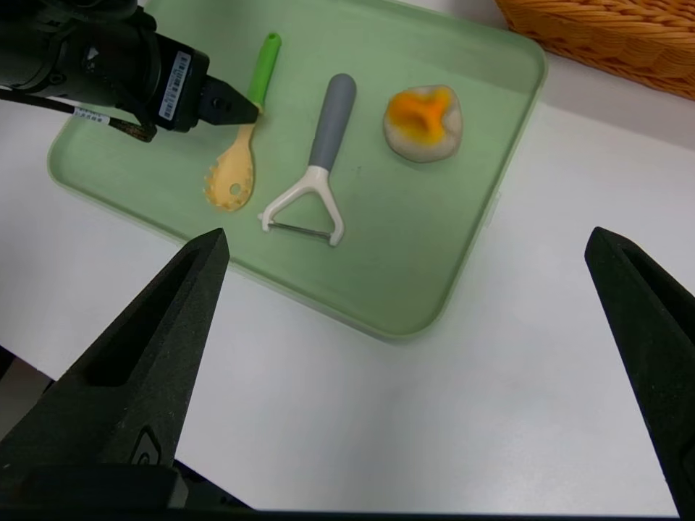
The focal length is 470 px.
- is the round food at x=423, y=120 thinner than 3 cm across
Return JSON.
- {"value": false}
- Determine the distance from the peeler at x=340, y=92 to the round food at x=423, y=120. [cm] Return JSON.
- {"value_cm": 8.3}
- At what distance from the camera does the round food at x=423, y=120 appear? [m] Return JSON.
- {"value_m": 0.336}
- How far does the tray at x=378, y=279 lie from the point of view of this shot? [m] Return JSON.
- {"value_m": 0.353}
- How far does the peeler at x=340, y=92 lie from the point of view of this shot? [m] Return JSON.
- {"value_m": 0.380}
